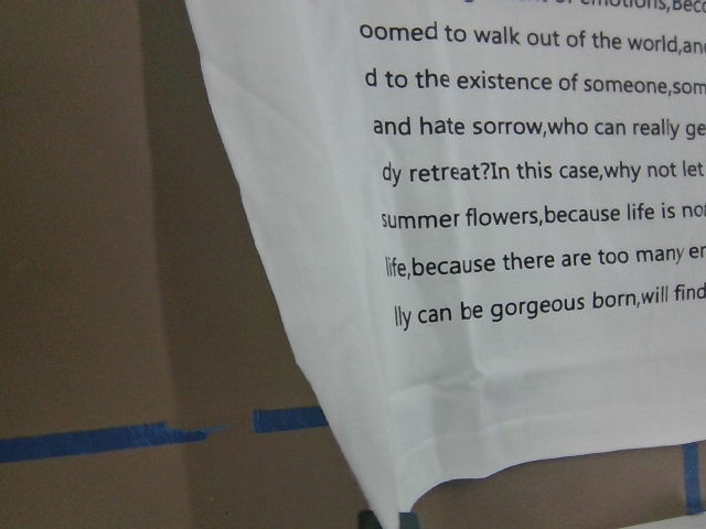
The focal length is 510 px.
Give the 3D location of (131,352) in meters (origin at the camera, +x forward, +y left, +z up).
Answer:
(0.220, 0.095, -0.036)

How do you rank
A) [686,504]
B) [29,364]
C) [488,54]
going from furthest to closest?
[686,504] → [488,54] → [29,364]

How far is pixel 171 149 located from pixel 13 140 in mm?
62

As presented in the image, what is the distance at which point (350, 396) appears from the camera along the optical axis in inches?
6.74

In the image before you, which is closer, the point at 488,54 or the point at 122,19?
the point at 122,19

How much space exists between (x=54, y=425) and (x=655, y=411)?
294mm

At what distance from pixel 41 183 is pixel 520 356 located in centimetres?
23.1

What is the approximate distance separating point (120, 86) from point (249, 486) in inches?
7.26

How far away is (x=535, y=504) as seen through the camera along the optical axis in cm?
26.0

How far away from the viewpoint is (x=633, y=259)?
0.27 meters

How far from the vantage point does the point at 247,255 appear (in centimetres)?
23.2

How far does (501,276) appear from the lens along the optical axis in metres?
0.25

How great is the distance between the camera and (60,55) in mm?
215

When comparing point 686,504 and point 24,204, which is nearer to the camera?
point 24,204

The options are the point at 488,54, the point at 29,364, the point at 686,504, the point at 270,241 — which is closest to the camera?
the point at 270,241

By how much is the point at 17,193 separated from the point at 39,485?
122 millimetres

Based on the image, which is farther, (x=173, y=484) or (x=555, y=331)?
(x=555, y=331)

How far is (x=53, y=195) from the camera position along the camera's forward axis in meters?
0.21

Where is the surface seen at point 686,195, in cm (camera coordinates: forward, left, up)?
(27.4, -17.9, 3.9)

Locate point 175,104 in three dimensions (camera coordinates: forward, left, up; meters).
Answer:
(0.225, 0.078, 0.072)

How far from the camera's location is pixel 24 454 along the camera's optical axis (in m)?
0.21

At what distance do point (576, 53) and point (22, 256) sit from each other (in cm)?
27.4

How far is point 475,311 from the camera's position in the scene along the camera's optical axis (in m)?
0.25
